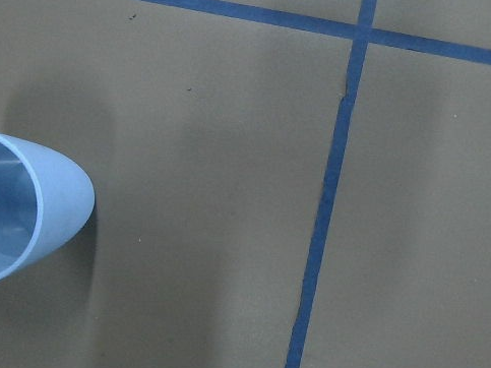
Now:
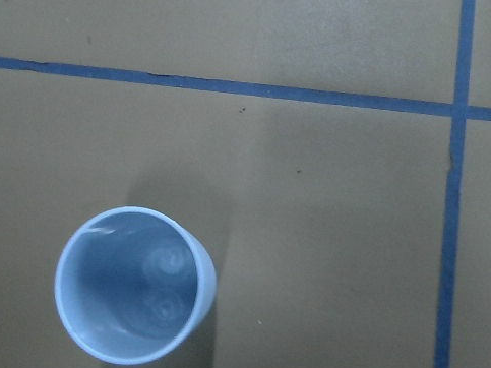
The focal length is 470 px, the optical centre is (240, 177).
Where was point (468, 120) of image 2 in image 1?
[369, 44]
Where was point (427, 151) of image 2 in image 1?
[323, 76]
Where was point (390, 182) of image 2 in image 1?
[282, 106]
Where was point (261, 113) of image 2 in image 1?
[153, 22]
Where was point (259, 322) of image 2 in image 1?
[140, 241]
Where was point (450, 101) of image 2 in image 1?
[354, 21]
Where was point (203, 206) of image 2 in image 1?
[87, 121]
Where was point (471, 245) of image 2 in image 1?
[354, 175]
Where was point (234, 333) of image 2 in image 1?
[114, 251]
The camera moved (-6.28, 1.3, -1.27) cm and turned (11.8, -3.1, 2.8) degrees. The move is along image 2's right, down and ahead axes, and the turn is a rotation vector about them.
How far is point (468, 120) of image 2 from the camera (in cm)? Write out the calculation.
Match in image 1: (369, 44)
Lens distortion: small
Without the rotation = (369, 44) rotated by (-11.8, 3.1, -2.8) degrees = (387, 136)
Disparity in x = 387 - 468 = -81 px
Pixels from centre = 387 - 240 = 147 px
Depth = (focal length * move right - pixels from centre * move ahead) / disparity = (470 * (-6.28) - 147 * (-1.27)) / (-81) = (-2951.6 - (-186.69)) / (-81) = -2764.91 / (-81) = 34.1 cm
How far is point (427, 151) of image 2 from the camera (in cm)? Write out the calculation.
Match in image 1: (323, 76)
Lens distortion: small
Without the rotation = (323, 76) rotated by (-11.8, 3.1, -2.8) degrees = (345, 169)
Disparity in x = 345 - 427 = -82 px
Pixels from centre = 345 - 240 = 105 px
Depth = (focal length * move right - pixels from centre * move ahead) / disparity = (470 * (-6.28) - 105 * (-1.27)) / (-82) = (-2951.6 - (-133.35)) / (-82) = -2818.25 / (-82) = 34.4 cm
